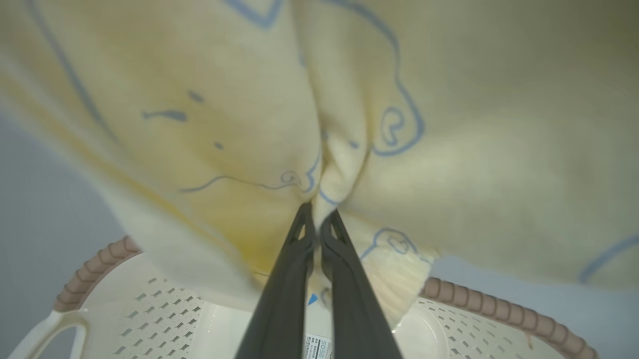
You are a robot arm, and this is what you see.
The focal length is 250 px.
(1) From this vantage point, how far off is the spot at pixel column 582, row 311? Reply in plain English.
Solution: About 9.9 inches.
